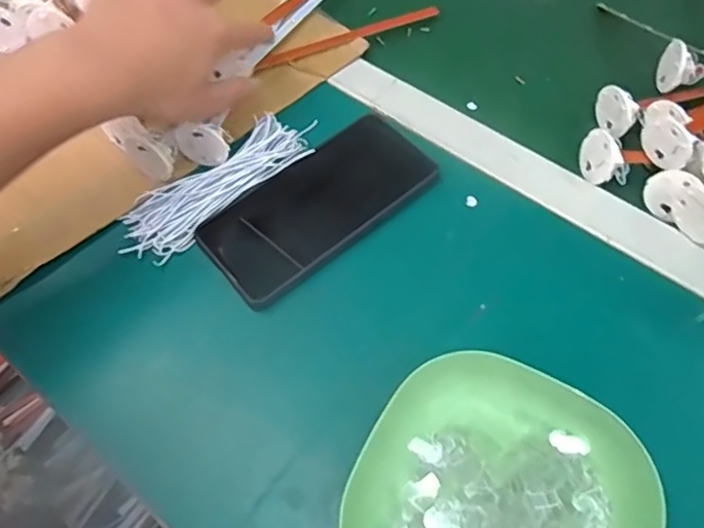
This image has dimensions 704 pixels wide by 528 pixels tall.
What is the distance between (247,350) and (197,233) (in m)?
0.089

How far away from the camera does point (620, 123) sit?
1.426 ft

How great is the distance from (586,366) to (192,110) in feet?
0.966

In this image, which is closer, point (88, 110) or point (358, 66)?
point (88, 110)

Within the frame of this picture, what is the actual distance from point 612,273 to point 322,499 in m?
0.229

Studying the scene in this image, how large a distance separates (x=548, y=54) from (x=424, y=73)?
0.360 ft

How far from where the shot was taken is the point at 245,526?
329mm

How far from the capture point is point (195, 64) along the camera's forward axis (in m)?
0.367

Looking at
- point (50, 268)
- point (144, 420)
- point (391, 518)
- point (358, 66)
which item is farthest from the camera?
point (358, 66)

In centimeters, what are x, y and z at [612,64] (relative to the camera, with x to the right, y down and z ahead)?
(22.6, -17.5, 50.9)

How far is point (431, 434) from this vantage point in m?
0.343

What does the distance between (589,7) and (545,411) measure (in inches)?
15.59

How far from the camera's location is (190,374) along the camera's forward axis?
1.242 feet

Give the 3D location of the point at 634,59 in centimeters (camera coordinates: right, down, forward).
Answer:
(24.7, -18.0, 51.0)

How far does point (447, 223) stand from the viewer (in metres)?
0.415

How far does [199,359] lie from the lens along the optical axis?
0.383 m

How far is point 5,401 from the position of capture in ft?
3.259

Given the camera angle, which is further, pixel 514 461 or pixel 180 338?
pixel 180 338

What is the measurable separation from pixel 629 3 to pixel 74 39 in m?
0.485

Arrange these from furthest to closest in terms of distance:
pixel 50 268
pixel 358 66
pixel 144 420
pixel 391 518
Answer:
pixel 358 66
pixel 50 268
pixel 144 420
pixel 391 518

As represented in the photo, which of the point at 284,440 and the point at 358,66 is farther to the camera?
the point at 358,66

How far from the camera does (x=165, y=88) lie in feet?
1.172

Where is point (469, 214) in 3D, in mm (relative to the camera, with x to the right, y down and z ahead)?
(82, -36, 417)
